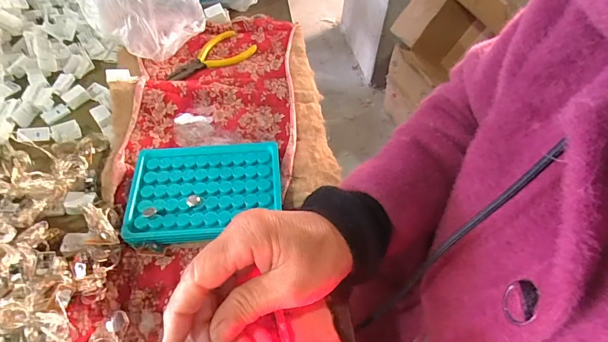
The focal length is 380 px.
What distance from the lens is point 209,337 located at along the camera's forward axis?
0.241m

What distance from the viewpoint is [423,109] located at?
14.41 inches

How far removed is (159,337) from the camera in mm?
282

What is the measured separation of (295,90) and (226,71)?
9.4cm

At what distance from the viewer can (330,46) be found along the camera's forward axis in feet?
5.374

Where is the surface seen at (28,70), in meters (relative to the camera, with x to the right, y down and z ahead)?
(-0.329, -0.120, 0.450)

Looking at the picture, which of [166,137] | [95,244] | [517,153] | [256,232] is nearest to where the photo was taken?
[256,232]

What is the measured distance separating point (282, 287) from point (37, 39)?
1.483 ft

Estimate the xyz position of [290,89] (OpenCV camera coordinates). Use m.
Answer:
(-0.016, -0.096, 0.445)

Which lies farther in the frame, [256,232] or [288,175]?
[288,175]

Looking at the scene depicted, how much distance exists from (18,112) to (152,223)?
0.231 meters

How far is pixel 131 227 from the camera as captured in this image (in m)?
0.315

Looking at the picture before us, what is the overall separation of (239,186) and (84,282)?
0.459 ft

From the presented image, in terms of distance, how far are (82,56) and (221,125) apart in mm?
214

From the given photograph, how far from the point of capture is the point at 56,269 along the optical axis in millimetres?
272

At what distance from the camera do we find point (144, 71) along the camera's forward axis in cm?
46.0

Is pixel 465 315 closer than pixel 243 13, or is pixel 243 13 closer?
pixel 465 315

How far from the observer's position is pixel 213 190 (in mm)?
340

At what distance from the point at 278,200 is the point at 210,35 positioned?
290 mm

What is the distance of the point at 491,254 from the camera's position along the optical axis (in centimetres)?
27.0

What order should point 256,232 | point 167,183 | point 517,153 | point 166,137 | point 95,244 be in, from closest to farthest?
point 256,232, point 517,153, point 95,244, point 167,183, point 166,137

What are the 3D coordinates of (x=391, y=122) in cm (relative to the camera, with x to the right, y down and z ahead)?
(31.7, -17.5, 136.2)

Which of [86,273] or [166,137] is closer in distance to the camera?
[86,273]
